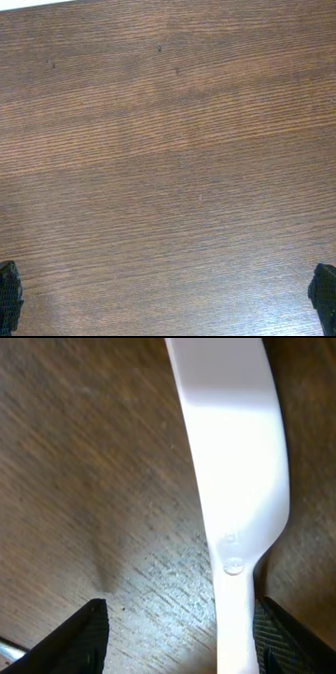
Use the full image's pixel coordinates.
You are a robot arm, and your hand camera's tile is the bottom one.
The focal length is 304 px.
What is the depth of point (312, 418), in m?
0.069
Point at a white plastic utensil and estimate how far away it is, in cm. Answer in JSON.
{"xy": [233, 478], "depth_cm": 7.6}
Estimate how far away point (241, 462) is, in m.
0.073
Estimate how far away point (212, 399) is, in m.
0.066
